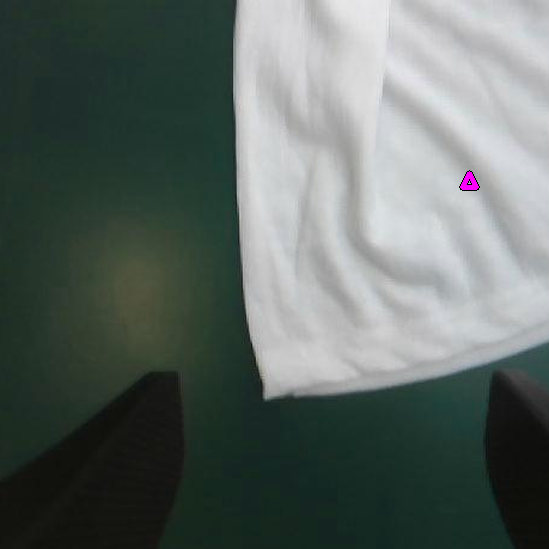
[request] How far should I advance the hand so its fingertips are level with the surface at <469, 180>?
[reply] 15 centimeters
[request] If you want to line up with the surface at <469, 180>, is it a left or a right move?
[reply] right
